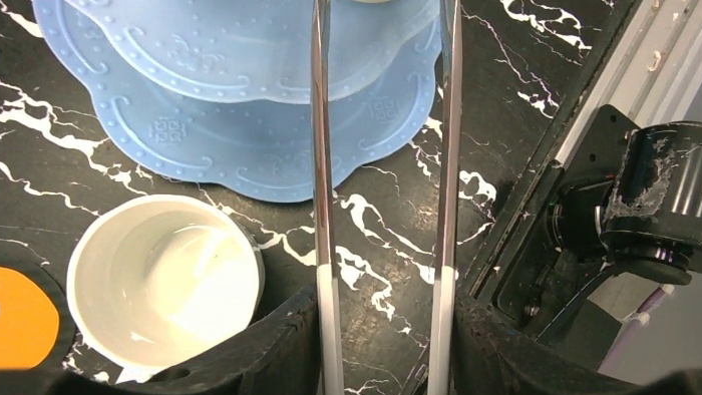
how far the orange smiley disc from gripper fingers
roughly 26.2 centimetres
